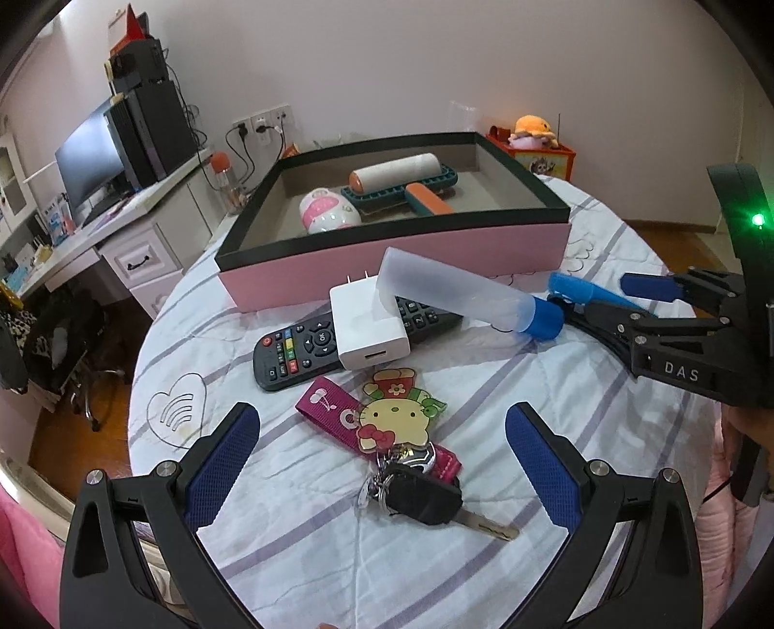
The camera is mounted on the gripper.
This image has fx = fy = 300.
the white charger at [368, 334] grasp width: 34 mm
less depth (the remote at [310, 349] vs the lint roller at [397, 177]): the remote
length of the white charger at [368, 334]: 53 mm
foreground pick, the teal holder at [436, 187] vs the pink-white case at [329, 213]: the pink-white case
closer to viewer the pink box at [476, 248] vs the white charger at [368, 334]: the white charger
